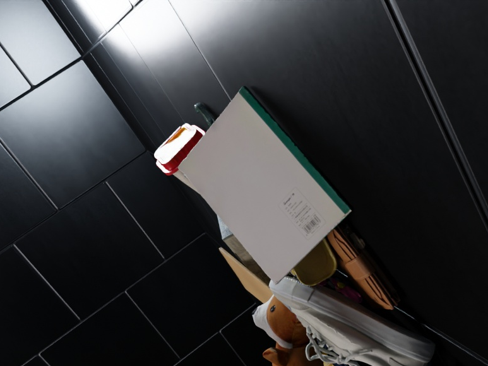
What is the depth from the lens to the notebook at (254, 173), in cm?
73.1
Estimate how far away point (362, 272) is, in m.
0.749
